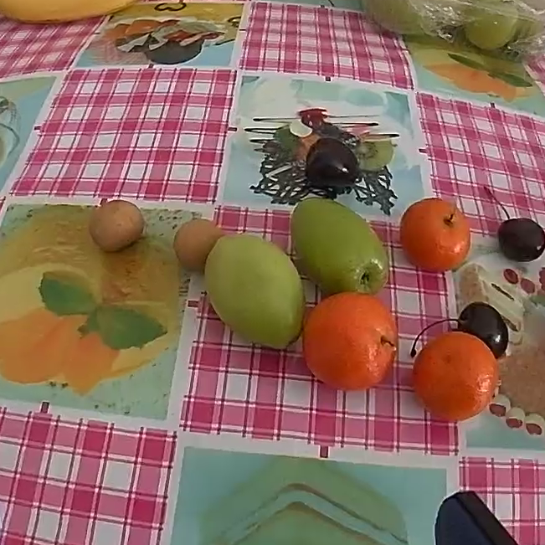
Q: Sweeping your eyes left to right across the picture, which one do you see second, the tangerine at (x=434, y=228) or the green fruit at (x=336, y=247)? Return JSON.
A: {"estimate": "the tangerine"}
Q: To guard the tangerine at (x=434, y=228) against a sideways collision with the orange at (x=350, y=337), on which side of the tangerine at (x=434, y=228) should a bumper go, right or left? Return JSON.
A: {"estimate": "left"}
